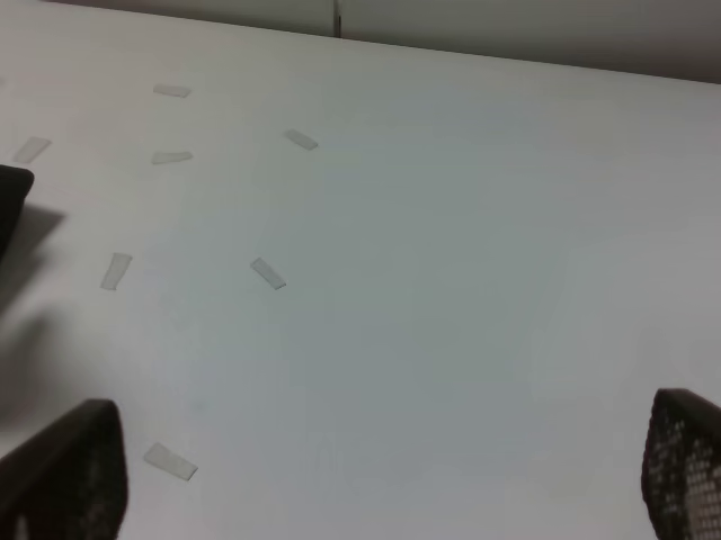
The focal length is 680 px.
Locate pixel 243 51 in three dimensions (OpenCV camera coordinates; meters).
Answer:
(-0.114, -0.210, 0.660)

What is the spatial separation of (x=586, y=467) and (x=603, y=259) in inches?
6.73

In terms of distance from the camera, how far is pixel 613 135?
599 millimetres

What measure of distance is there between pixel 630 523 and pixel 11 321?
1.221 ft

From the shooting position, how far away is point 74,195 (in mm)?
507

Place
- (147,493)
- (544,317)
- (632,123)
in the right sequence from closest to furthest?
(147,493)
(544,317)
(632,123)

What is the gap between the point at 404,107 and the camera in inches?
24.17

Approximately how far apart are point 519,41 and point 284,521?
523 millimetres

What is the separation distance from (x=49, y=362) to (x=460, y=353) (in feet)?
0.807

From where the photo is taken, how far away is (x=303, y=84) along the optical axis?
2.061 feet

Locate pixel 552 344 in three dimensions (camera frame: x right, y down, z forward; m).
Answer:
(0.122, 0.048, 0.442)

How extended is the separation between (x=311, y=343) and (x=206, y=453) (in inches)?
3.71

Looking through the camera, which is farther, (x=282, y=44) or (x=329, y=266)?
(x=282, y=44)

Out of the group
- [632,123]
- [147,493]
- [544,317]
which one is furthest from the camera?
[632,123]

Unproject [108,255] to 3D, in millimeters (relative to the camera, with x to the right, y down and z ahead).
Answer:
(-172, -10, 468)

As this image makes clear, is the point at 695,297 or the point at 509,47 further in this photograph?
the point at 509,47

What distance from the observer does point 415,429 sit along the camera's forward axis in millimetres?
394

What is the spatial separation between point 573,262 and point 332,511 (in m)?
0.252

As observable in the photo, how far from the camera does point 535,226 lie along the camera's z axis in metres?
0.518

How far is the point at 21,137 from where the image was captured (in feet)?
1.800

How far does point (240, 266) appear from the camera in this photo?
47.1 centimetres

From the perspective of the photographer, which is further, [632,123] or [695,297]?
[632,123]

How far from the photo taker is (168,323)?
0.432 m
